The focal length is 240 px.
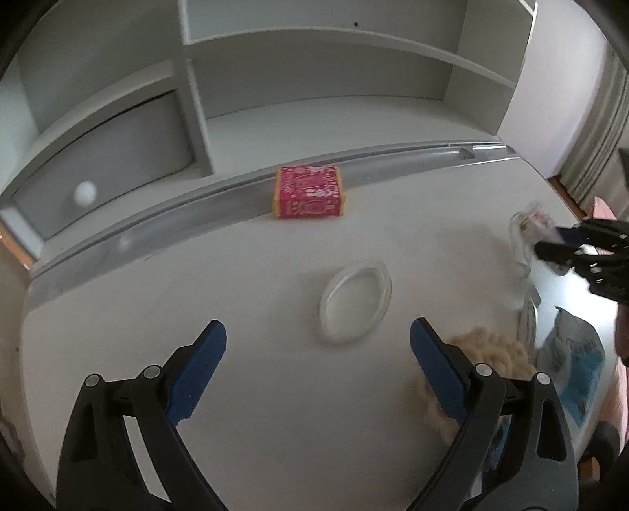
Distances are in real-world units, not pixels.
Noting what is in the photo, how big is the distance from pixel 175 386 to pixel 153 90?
0.622 ft

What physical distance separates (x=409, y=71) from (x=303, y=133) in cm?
27.3

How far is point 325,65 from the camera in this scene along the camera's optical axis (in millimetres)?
273

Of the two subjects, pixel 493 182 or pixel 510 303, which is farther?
pixel 493 182

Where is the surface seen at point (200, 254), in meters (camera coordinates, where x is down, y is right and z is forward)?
(-0.001, -0.082, 0.159)

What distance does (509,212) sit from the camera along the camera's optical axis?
0.208 meters

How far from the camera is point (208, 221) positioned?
0.176m

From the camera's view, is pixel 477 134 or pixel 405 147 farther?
pixel 477 134

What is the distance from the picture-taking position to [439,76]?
338 mm

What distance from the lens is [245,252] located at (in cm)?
16.2

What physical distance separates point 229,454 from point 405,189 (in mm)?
242

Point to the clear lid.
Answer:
(356,301)

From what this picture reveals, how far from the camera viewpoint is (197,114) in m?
0.151

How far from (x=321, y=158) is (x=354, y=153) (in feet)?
0.122

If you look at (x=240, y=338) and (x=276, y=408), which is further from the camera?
(x=240, y=338)

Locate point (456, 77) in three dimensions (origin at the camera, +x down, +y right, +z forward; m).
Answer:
(-0.365, 0.289, 0.329)

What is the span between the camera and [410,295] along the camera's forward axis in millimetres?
150

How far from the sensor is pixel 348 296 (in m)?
0.148
